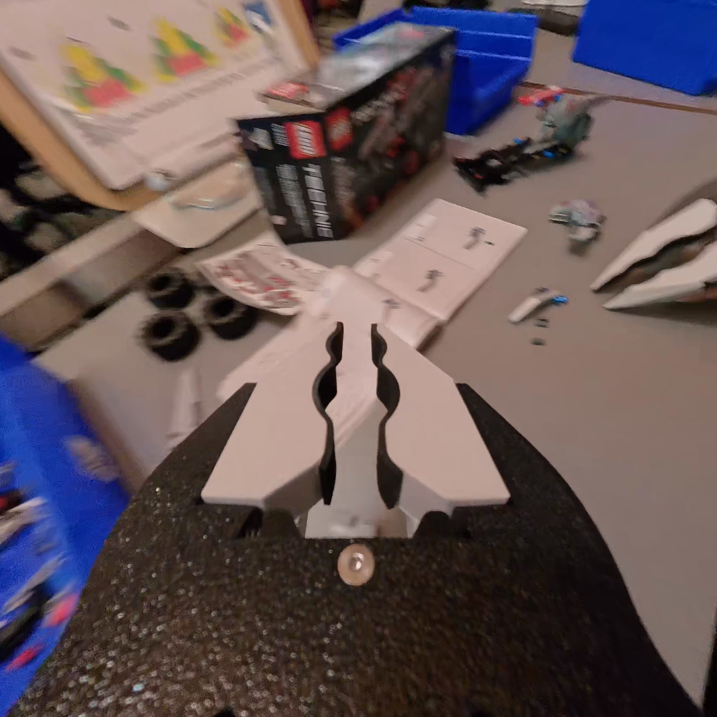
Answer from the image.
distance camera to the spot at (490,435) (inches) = 3.1
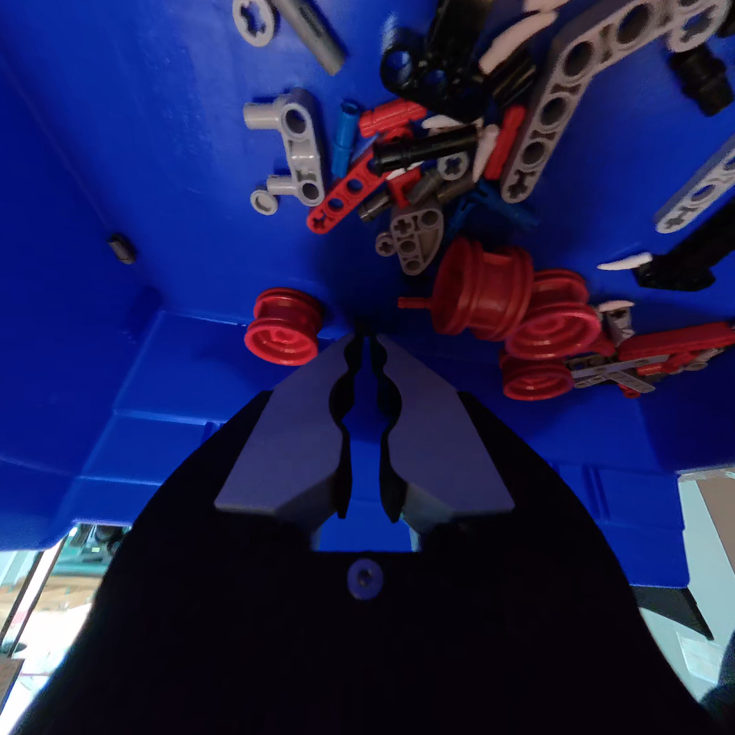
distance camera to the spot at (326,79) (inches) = 2.7
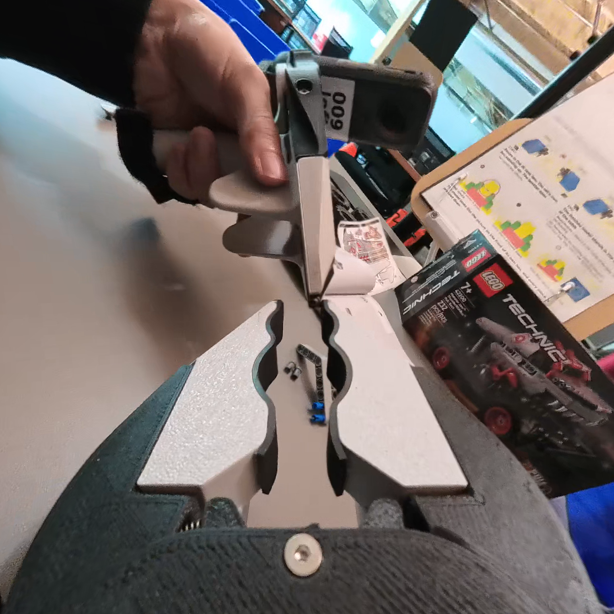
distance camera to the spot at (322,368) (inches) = 8.9
